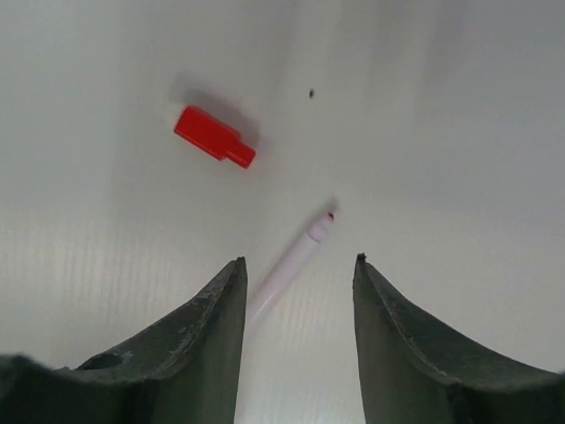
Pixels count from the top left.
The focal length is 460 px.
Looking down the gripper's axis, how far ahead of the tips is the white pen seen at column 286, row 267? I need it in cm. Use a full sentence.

Along the gripper's pointing direction, the white pen seen at column 286, row 267 lies ahead of the fingertips by 3.4 centimetres.

